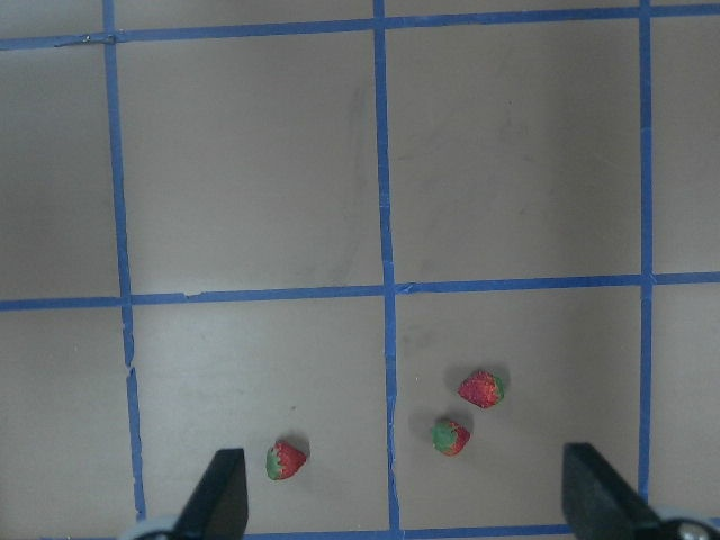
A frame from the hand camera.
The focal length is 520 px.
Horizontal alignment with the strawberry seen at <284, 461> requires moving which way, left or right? left
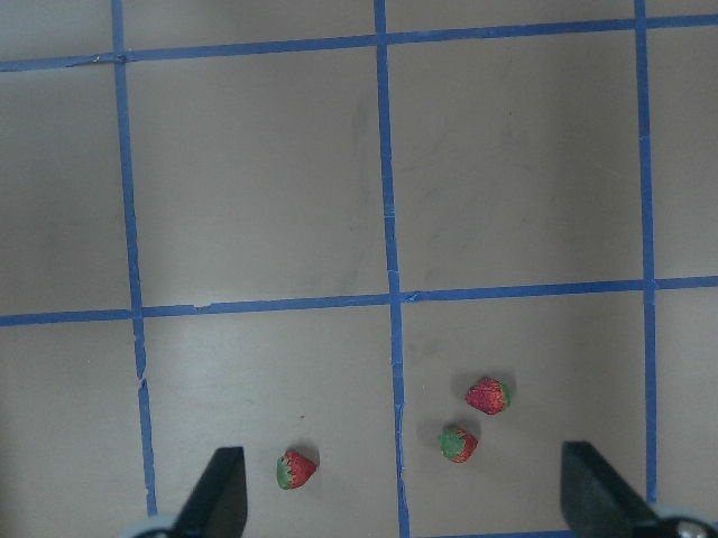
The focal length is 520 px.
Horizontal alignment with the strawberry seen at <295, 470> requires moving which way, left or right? left
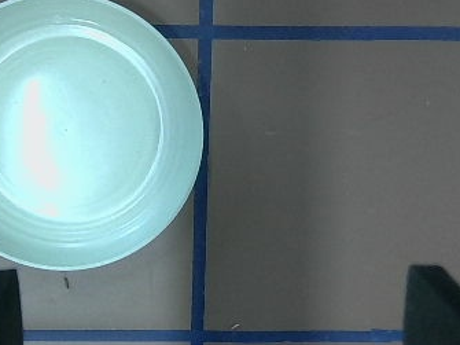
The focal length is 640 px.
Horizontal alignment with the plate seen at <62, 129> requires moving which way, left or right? left
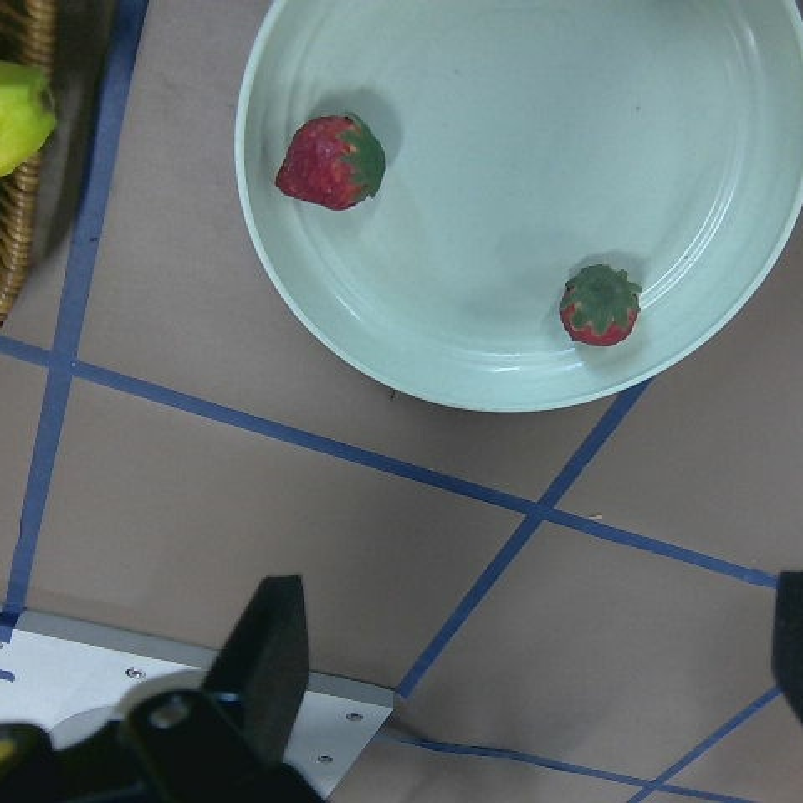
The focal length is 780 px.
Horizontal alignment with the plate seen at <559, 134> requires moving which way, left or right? right
